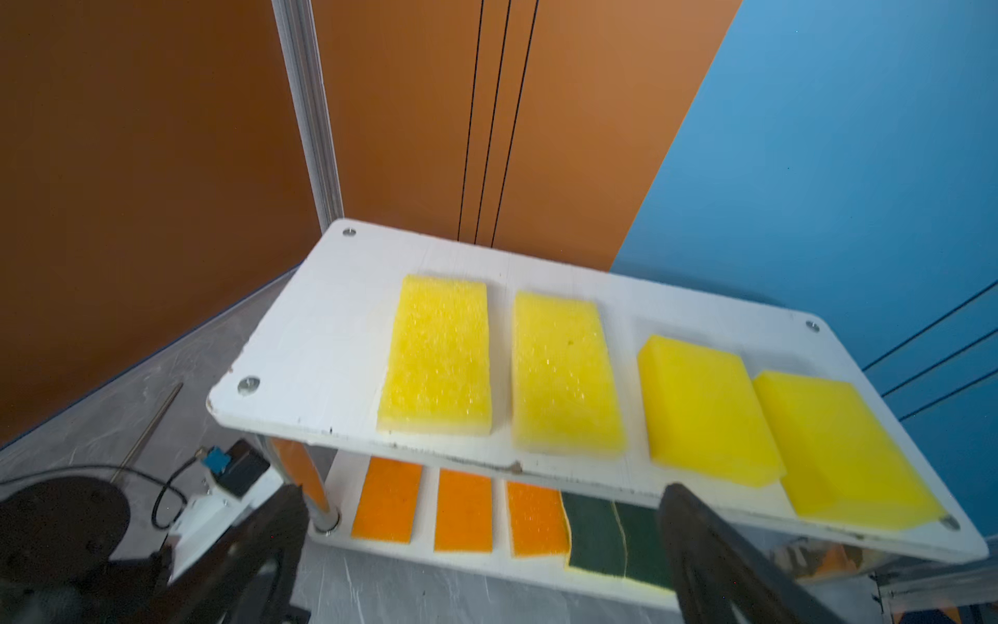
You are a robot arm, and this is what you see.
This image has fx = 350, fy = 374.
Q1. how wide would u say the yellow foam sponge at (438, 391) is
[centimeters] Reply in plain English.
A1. To fit around the yellow foam sponge at (438, 391), the fingers should spread 6.4 cm.

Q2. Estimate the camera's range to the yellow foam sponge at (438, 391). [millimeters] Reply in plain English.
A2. The distance from the camera to the yellow foam sponge at (438, 391) is 213 mm.

